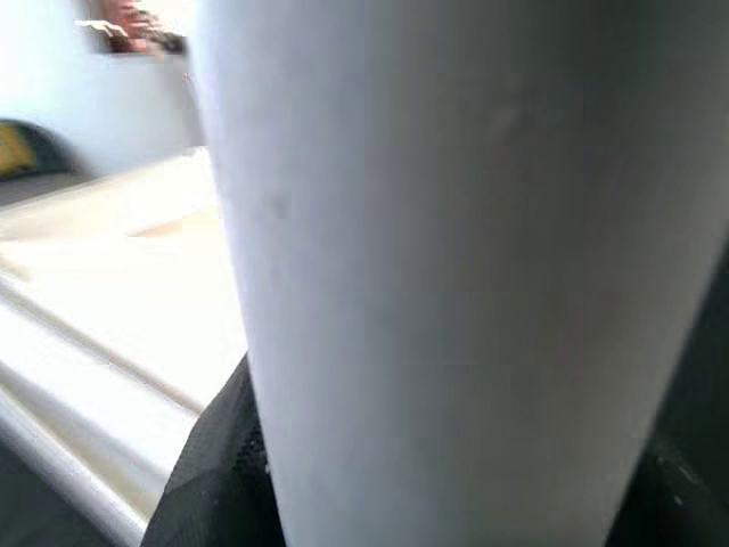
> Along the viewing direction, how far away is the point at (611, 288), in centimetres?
~4.9 cm.
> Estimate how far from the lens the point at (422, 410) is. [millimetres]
~54 mm.
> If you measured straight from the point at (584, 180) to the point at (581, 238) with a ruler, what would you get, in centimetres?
~0.6 cm.
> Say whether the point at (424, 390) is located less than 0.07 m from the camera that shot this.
Yep.
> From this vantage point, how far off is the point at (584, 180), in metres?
~0.043 m.
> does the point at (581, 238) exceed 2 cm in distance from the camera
Yep.
